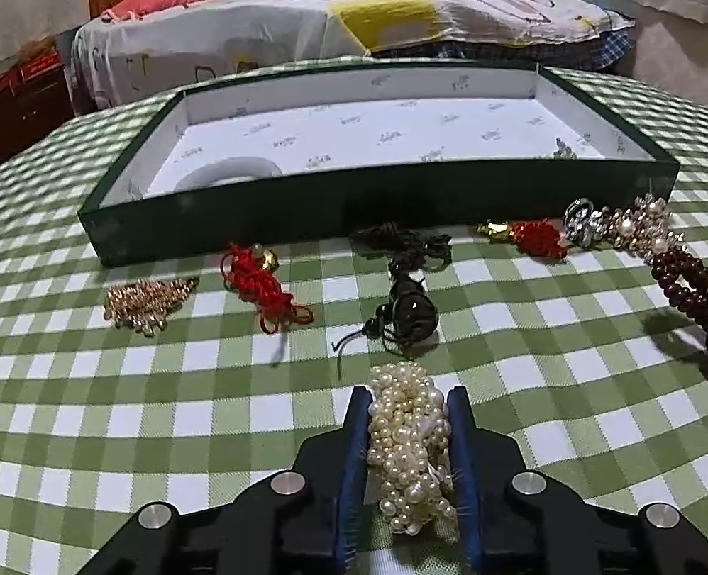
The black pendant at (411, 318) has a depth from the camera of 15.3 cm.
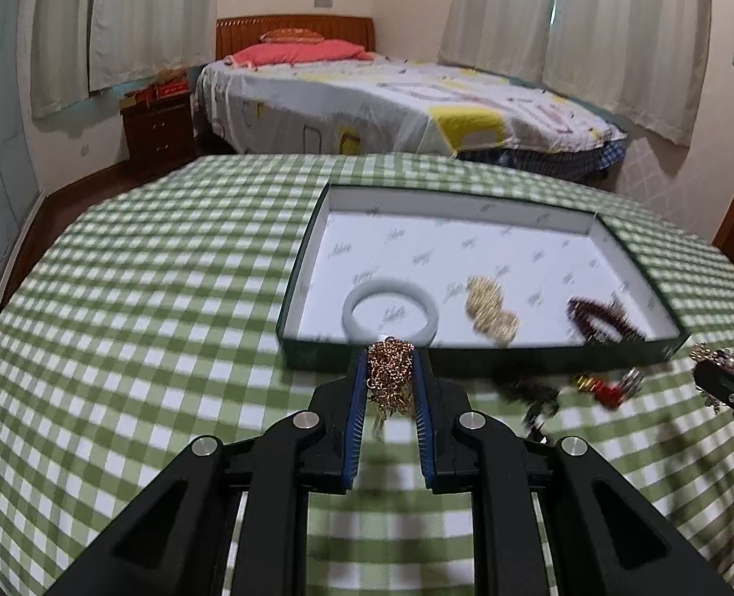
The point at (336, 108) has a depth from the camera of 69.6 cm.
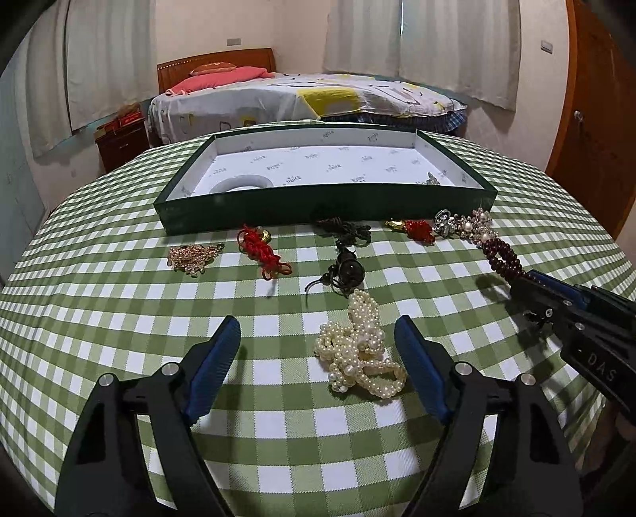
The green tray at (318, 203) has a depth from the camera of 19.1 cm.
